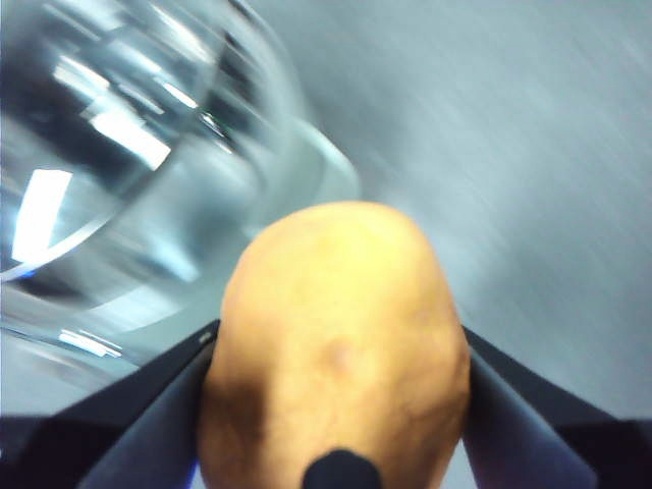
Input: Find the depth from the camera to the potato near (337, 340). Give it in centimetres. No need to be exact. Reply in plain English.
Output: From where the picture was taken, the potato near (337, 340) is about 8 cm away.
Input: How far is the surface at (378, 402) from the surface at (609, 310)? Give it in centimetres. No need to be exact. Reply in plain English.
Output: Straight-line distance, the surface at (378, 402) to the surface at (609, 310): 30 cm.
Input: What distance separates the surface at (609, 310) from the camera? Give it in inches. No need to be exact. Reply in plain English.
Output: Relative to the camera, the surface at (609, 310) sits at a depth of 12 in.
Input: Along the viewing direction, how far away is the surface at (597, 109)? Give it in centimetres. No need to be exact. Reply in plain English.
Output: The depth of the surface at (597, 109) is 37 cm.
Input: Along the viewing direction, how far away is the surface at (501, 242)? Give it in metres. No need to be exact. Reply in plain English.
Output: Measured from the camera, the surface at (501, 242) is 0.35 m away.
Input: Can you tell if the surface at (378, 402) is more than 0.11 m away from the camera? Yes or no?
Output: No
